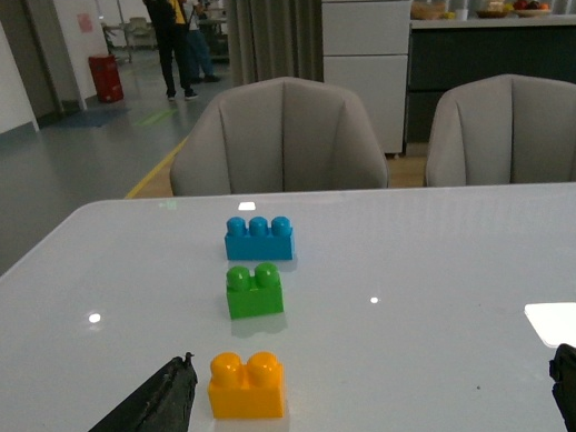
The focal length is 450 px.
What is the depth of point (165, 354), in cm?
48.2
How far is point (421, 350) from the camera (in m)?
0.47
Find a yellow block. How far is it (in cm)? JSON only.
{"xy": [246, 384], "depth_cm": 37.6}
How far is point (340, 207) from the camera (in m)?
0.82
